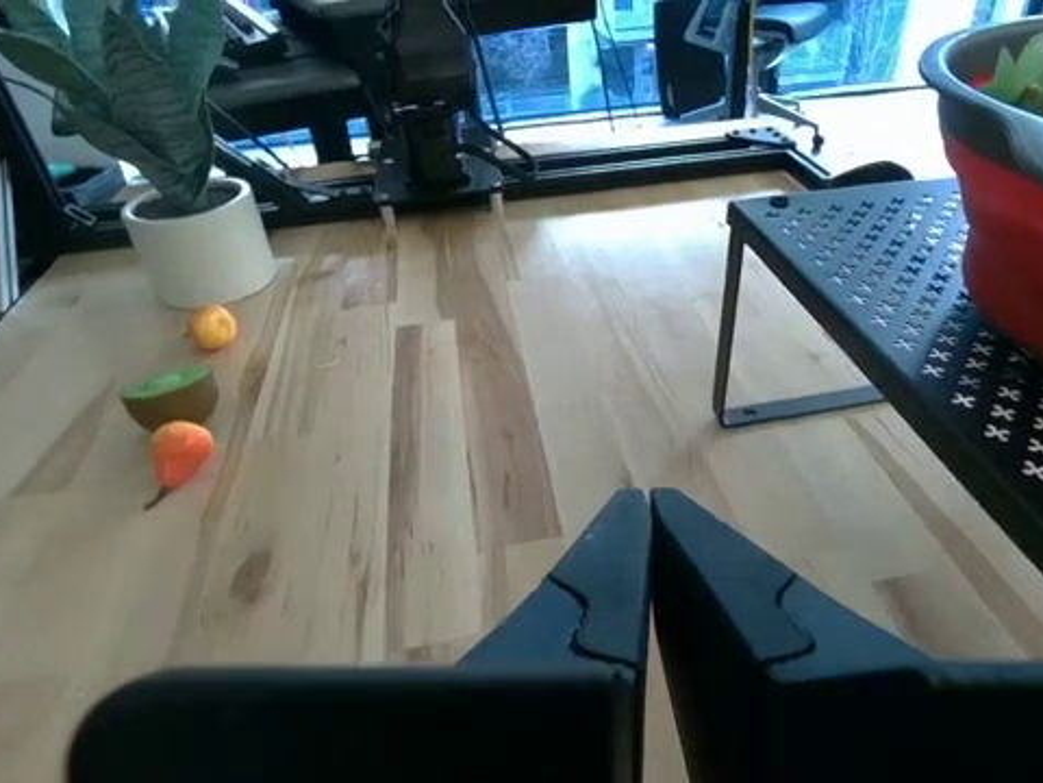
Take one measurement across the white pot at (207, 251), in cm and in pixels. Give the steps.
True span ≈ 9.4 cm
Edges: (142, 263), (261, 222)
Span in the image = √((261 - 142)² + (263 - 222)²) = 126 px
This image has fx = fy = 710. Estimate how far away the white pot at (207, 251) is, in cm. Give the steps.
Distance from the camera = focal length · true span / span in the image = 710 · 9.4 / 126 = 53.0 cm
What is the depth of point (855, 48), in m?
3.466
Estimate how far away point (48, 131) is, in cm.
65.0
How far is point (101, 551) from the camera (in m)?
0.358
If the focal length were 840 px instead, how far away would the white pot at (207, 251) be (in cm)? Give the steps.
Distance from the camera = focal length · true span / span in the image = 840 · 9.4 / 126 = 62.7 cm
